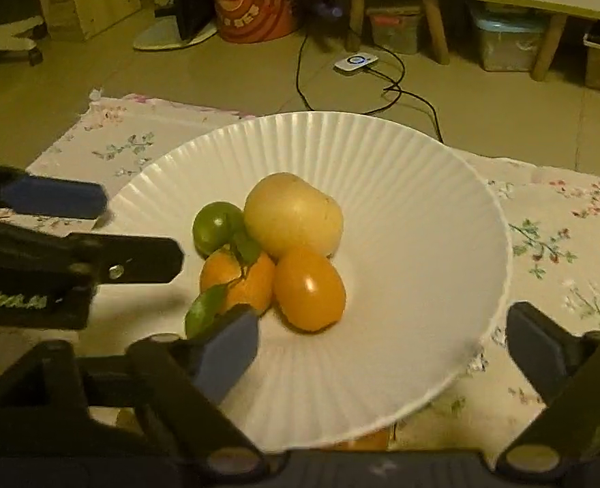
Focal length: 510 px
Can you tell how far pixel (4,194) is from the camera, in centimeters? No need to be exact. It's 20cm away.
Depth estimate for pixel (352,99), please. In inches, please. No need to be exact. Close to 40in.
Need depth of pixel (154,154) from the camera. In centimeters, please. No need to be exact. Around 38cm.
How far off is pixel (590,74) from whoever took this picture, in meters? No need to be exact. 0.92m.
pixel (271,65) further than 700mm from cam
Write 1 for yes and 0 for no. 1
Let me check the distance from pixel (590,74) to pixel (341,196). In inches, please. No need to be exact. Straight line: 36in.
